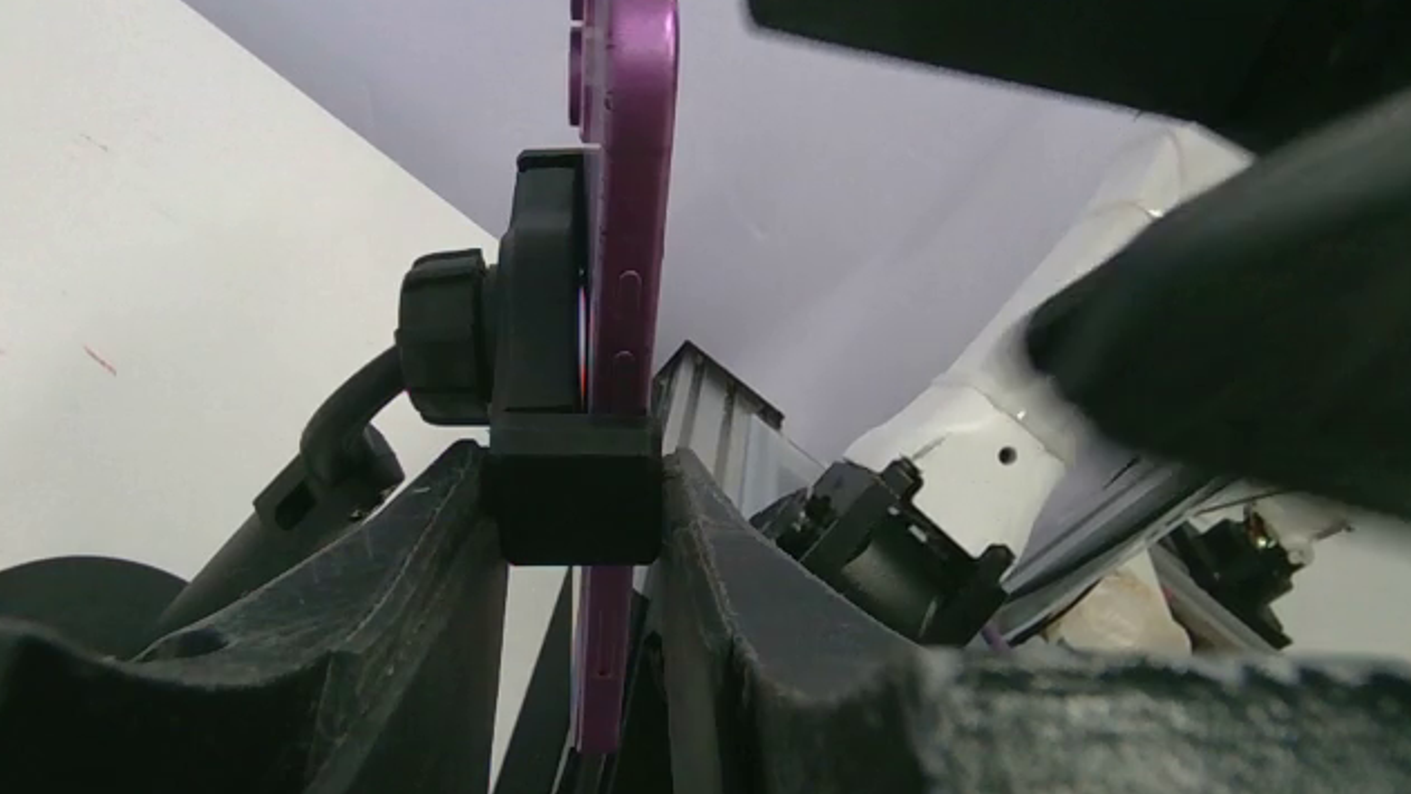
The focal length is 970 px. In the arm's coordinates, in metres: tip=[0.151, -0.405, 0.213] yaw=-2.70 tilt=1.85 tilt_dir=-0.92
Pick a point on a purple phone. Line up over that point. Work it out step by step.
Purple phone: pixel (622, 72)
Where the gripper would land: below the image
Offset right in the image: about -0.032 m
Offset up in the image: about -0.017 m (as if seen from straight overhead; perspective puts the point's pixel above the landing spot)
Image right, in the arm's axes = (cos(yaw), sin(yaw)) = (cos(-2.70), sin(-2.70)) = (-0.904, -0.427)
Image up, in the arm's axes = (-sin(yaw), cos(yaw)) = (0.427, -0.904)
Move = offset right * image right + offset up * image up = -0.032 * (-0.904, -0.427) + (-0.017) * (0.427, -0.904) = (0.022, 0.029) m
Target = tip + move = (0.151, -0.405) + (0.022, 0.029) = (0.173, -0.376) m
Distance to move = sqrt(0.022^2 + 0.029^2) = 0.036 m
Lined up before the move (within 0.02 m)? 0.036 >= 0.02, so no
